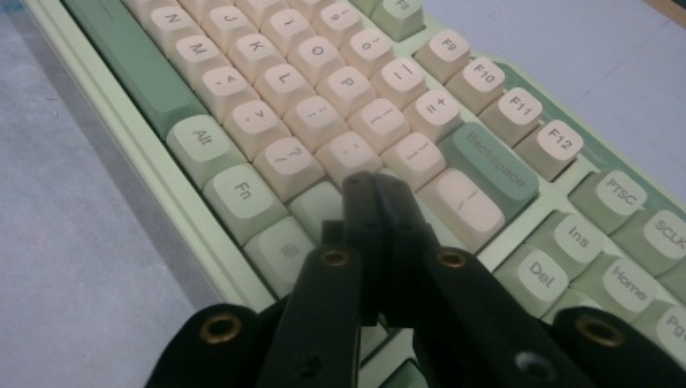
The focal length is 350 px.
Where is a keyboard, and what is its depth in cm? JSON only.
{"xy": [261, 97], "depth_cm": 13.0}
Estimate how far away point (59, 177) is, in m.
0.13
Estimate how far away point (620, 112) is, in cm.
20.9
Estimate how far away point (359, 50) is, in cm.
13.9
